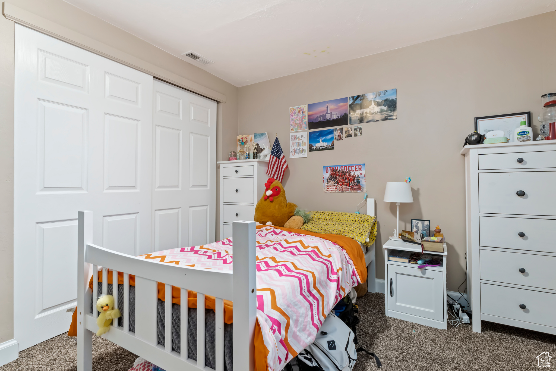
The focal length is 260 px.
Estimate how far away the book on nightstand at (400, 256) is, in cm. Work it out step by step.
Edge pixels: (389, 254), (409, 257)
Real size ≈ 17.2 cm
Size in the image = √((409 − 389)² + (257 − 254)²) = 20 px
Distance = focal length × real size ÷ size in the image = 260 × 17.2 ÷ 20 = 223.6 cm
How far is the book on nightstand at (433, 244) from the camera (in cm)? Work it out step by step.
Edge pixels: (421, 242), (443, 243)
Real size ≈ 17.0 cm
Size in the image = √((443 − 421)² + (243 − 242)²) = 22 px
Distance = focal length × real size ÷ size in the image = 260 × 17.0 ÷ 22 = 200.9 cm
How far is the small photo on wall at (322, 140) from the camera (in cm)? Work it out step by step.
Edge pixels: (308, 140), (334, 140)
Real size ≈ 28.2 cm
Size in the image = 334 − 308 = 26 px
Distance = focal length × real size ÷ size in the image = 260 × 28.2 ÷ 26 = 282.0 cm
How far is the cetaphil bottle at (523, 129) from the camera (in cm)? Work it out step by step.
Edge pixels: (523, 120), (523, 141)
Real size ≈ 14.8 cm
Size in the image = 141 − 120 = 21 px
Distance = focal length × real size ÷ size in the image = 260 × 14.8 ÷ 21 = 183.2 cm
